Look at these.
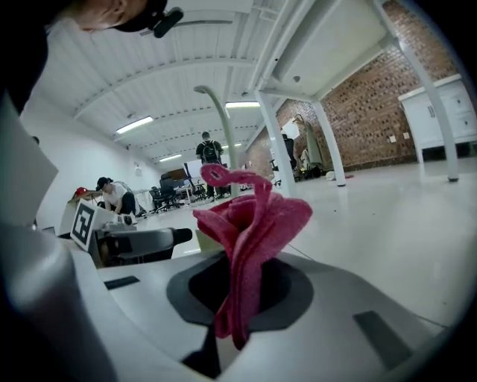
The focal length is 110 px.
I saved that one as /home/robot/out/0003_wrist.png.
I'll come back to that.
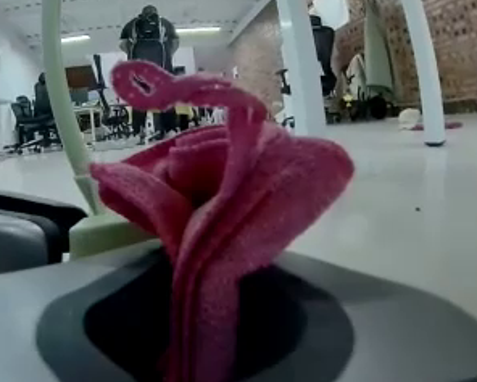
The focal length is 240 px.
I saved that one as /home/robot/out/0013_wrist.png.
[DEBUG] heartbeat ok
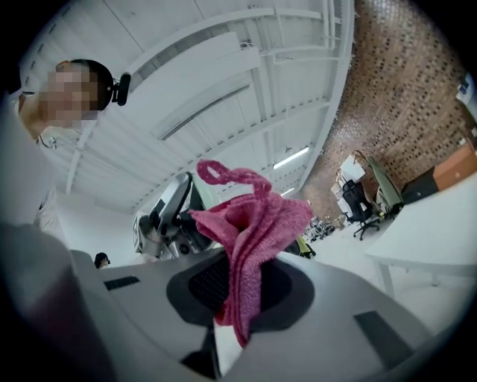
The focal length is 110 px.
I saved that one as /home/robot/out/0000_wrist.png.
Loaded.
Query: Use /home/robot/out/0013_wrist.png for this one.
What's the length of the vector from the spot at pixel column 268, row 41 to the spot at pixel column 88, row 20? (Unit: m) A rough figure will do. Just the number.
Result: 4.2
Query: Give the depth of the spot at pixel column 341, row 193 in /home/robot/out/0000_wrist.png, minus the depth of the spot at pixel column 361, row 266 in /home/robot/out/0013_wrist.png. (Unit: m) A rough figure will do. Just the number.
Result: 2.5
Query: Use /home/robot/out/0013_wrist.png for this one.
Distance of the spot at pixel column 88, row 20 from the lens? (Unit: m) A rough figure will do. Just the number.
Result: 3.9
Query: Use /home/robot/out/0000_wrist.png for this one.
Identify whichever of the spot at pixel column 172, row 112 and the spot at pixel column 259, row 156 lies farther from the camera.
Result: spot at pixel column 259, row 156
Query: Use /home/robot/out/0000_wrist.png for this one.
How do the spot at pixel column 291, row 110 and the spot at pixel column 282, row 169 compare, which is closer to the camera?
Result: spot at pixel column 291, row 110
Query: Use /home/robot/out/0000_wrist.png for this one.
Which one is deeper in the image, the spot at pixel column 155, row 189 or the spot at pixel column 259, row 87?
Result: spot at pixel column 155, row 189
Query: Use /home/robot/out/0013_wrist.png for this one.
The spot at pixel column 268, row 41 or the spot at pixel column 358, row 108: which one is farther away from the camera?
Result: spot at pixel column 268, row 41
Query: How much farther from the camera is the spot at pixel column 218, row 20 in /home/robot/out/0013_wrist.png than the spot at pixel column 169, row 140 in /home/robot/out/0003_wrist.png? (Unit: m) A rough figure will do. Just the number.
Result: 0.7
